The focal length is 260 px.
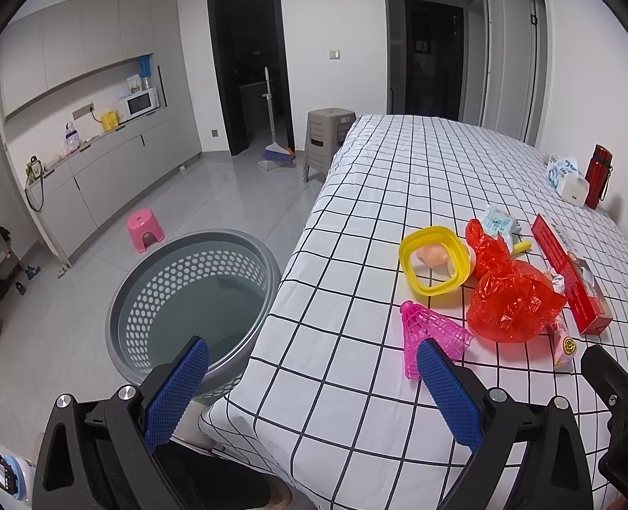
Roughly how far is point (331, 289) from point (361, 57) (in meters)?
2.263

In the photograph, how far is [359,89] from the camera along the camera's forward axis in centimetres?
191.3

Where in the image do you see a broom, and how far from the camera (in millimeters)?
(275, 152), 2249 millimeters

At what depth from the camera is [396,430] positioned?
0.155m

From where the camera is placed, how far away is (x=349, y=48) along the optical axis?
1.674m

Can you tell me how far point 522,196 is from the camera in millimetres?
409

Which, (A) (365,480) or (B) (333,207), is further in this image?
(B) (333,207)

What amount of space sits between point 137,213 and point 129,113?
3.765 ft

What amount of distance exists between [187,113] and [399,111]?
8.754 ft

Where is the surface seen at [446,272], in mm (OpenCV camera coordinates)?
(152, 19, 271)

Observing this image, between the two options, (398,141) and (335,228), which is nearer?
(335,228)

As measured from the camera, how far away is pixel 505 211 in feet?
1.201

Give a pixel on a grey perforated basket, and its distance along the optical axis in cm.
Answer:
(190, 296), 44.0 cm

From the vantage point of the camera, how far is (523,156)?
0.633m

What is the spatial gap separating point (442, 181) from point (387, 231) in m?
0.219

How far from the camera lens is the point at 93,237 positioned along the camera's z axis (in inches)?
67.87

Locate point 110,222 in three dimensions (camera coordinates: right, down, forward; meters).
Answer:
(-1.921, -0.335, 1.890)

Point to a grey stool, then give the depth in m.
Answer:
[326, 141], 1.697 m

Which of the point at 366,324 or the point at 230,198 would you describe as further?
the point at 230,198

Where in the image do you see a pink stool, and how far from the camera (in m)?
(143,230), 1.533 m

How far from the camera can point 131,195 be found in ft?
6.815
